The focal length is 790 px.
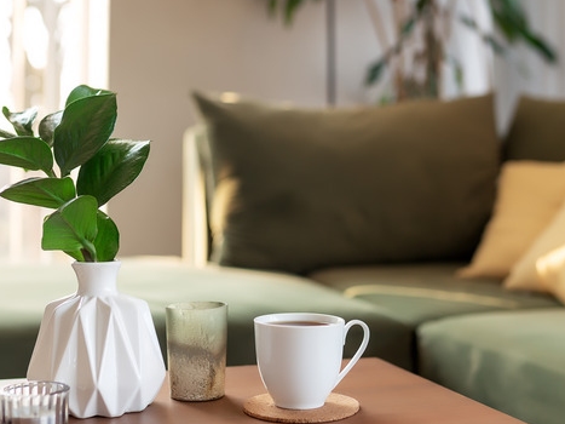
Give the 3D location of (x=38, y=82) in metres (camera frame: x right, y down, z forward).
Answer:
(-0.91, -0.48, 2.92)

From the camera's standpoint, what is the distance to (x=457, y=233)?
2041 mm

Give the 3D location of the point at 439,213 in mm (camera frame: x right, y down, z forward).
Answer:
(405, 5, 2030)

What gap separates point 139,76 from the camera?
116 inches

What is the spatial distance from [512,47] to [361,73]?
0.66 metres

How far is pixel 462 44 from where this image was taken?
11.3 feet

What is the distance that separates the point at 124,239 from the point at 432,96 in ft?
4.18

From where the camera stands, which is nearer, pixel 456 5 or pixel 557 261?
pixel 557 261

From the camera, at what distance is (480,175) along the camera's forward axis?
2068 millimetres

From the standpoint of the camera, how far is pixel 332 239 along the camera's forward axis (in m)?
1.98

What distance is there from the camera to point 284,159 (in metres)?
1.97

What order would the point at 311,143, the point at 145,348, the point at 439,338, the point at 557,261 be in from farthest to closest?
the point at 311,143 → the point at 557,261 → the point at 439,338 → the point at 145,348

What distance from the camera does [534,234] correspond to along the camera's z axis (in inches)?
73.0

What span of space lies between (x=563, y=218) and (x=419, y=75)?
68.8 inches

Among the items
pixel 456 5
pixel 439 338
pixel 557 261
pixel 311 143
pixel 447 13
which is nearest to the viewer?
pixel 439 338

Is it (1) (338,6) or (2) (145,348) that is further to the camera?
(1) (338,6)

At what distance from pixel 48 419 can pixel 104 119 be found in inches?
10.7

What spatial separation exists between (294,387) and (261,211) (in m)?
1.22

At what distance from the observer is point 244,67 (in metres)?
3.08

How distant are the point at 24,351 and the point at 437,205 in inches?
46.3

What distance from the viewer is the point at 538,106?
214cm

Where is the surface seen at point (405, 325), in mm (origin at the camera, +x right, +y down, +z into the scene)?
(221, 203, 1412)

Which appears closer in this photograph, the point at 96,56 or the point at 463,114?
the point at 463,114
